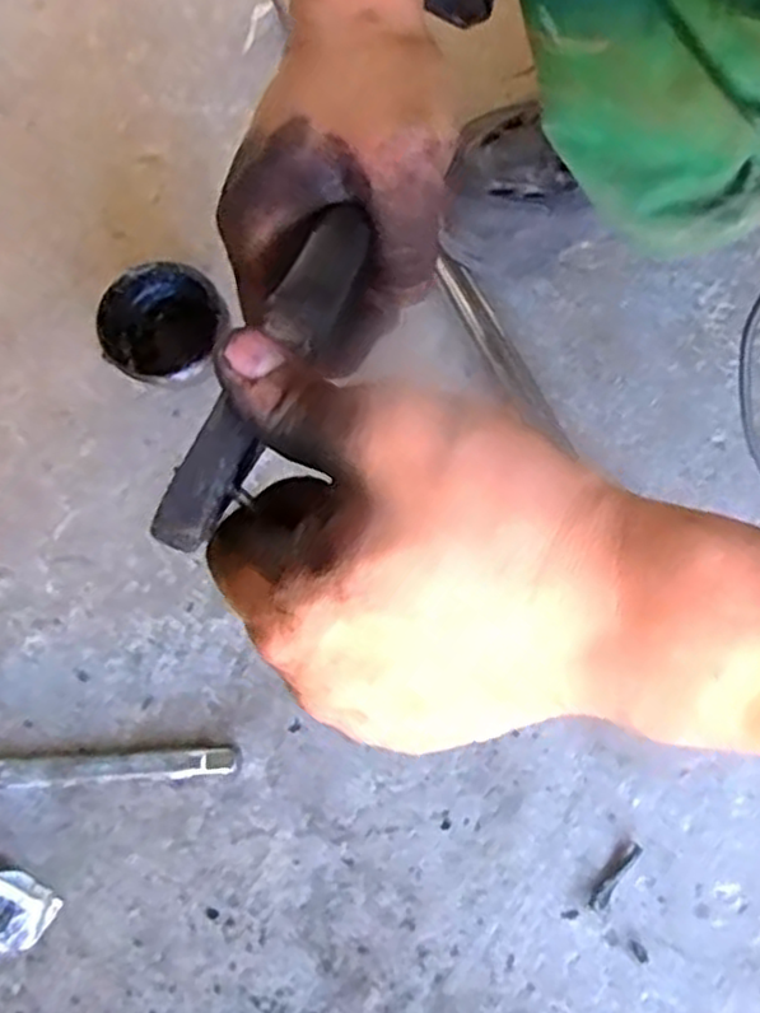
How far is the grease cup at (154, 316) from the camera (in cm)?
48.5
